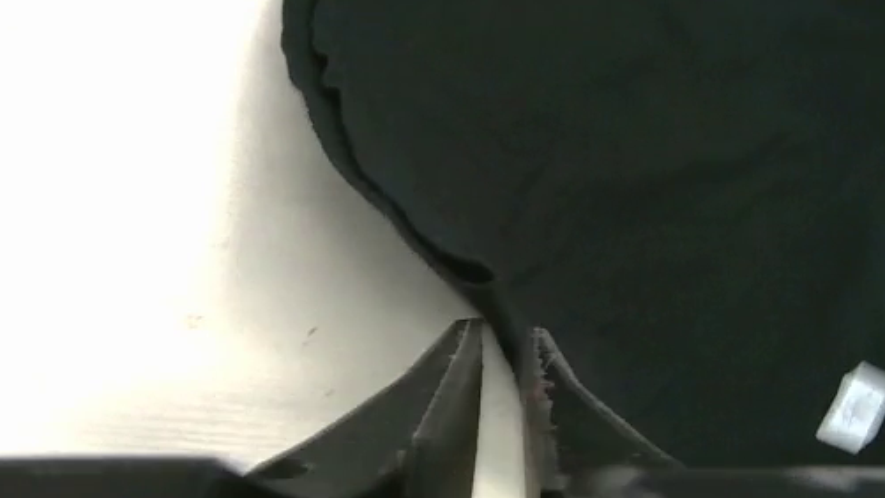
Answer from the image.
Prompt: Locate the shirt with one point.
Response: (x=633, y=129)

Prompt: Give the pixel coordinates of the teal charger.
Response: teal charger not found

